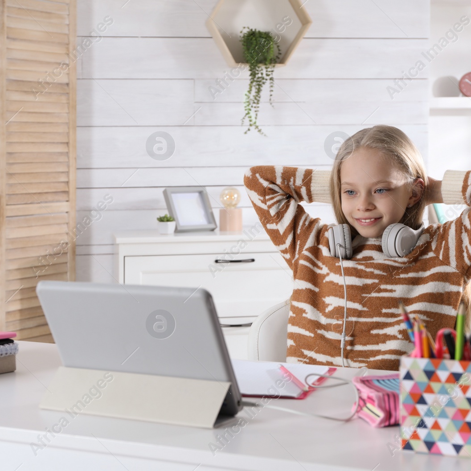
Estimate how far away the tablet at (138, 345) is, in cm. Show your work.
Opposite edges: (38, 297), (230, 357)
Real span across the line of sight ≈ 27.0 cm
Span in pixels = √((230 − 38)² + (357 − 297)²) = 201 px
Focal length ≈ 620 px
Depth = focal length × real span ÷ span in pixels = 620 × 27.0 ÷ 201 = 83.3 cm
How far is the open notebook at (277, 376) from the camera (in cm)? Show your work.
Opposite edges: (232, 363), (335, 370)
Real span across the line of sight ≈ 17.2 cm
Span in pixels = √((335 − 232)² + (370 − 363)²) = 103 px
Depth = focal length × real span ÷ span in pixels = 620 × 17.2 ÷ 103 = 103.5 cm
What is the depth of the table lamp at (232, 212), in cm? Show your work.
Opposite edges: (230, 187), (230, 232)
Real span across the line of sight ≈ 21.4 cm
Span in pixels = 232 − 187 = 45 px
Depth = focal length × real span ÷ span in pixels = 620 × 21.4 ÷ 45 = 294.8 cm
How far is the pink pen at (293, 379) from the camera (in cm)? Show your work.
Opposite edges: (280, 366), (308, 391)
Real span across the line of sight ≈ 6.2 cm
Span in pixels = √((308 − 280)² + (391 − 366)²) = 38 px
Depth = focal length × real span ÷ span in pixels = 620 × 6.2 ÷ 38 = 101.2 cm
